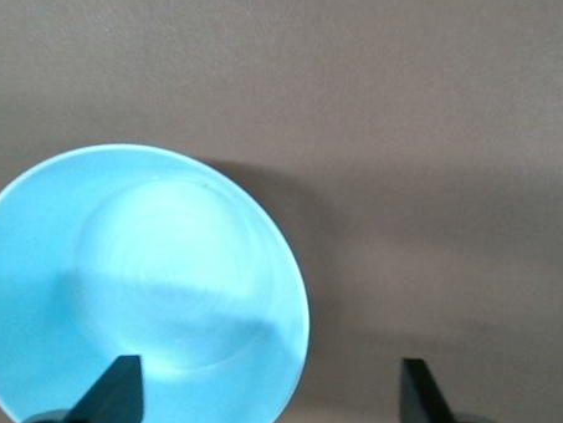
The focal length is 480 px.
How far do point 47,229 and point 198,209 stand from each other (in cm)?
5.7

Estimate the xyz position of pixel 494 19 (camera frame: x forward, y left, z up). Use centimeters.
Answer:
(17.7, -8.1, 7.3)

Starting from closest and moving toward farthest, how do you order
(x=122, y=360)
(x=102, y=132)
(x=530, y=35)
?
(x=122, y=360) → (x=530, y=35) → (x=102, y=132)

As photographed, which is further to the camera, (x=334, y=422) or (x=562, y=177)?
(x=334, y=422)

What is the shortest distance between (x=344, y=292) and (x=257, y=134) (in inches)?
2.95

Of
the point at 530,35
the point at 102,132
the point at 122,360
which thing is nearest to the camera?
the point at 122,360

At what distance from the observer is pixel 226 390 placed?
200 mm

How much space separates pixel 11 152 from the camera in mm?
203

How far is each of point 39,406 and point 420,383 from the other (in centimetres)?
14.1

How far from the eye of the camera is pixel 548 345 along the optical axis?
0.653ft

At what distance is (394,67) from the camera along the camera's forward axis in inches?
7.22

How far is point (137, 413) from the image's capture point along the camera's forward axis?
15.3 cm

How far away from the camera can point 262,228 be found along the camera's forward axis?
0.193m

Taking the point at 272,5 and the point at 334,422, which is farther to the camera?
the point at 334,422

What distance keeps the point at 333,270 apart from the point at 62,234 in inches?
4.35

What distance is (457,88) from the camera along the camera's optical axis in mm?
183

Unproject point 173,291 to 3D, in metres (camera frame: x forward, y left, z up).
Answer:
(0.206, 0.045, -0.034)

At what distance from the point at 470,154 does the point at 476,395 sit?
0.342 ft

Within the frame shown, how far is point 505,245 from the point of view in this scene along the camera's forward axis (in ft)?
0.632

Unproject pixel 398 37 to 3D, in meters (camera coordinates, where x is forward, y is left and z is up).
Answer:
(0.181, -0.045, 0.067)

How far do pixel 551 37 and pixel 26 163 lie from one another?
21.6 centimetres

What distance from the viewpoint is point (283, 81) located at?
0.616 ft

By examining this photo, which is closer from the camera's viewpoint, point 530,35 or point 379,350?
point 530,35
